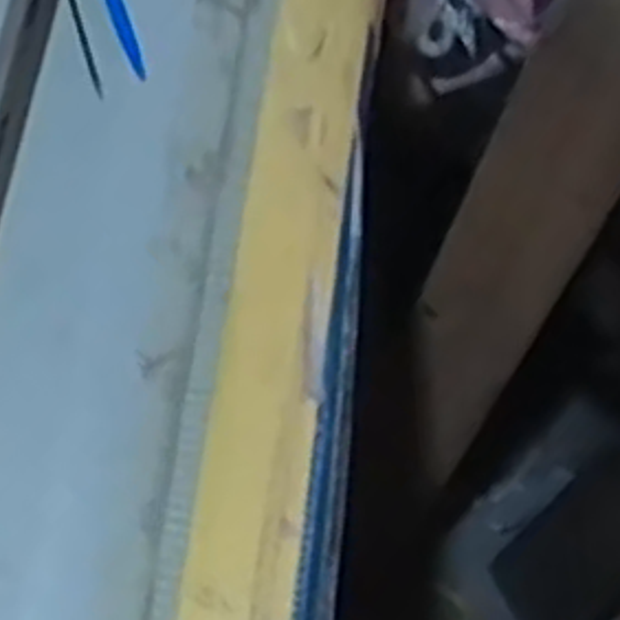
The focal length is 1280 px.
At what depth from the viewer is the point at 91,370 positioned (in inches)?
19.61

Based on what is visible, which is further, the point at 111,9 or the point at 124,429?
the point at 111,9

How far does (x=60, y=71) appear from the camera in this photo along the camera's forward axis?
55.9 cm

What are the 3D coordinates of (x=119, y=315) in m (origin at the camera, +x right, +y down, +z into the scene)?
(-0.075, 0.002, 0.507)

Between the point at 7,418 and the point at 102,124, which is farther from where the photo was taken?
the point at 102,124

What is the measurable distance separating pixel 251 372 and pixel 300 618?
93mm

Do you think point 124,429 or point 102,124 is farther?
point 102,124

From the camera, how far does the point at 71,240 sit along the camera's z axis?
20.54 inches

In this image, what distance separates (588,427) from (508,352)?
458 mm

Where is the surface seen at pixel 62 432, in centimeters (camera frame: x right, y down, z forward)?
(-9.4, 4.6, 48.6)

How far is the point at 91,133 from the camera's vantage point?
1.784 ft

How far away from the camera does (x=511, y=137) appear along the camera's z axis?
696 mm

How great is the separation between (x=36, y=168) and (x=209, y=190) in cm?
7.5

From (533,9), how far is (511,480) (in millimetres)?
649

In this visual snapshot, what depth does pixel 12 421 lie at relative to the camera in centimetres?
48.7

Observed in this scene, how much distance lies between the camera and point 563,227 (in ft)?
2.280

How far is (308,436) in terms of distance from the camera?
48.8 centimetres

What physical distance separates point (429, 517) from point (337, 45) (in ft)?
2.478

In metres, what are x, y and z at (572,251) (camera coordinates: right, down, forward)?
(0.140, -0.032, 0.704)

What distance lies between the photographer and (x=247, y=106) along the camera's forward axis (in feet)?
1.807

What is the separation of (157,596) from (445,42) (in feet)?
1.282
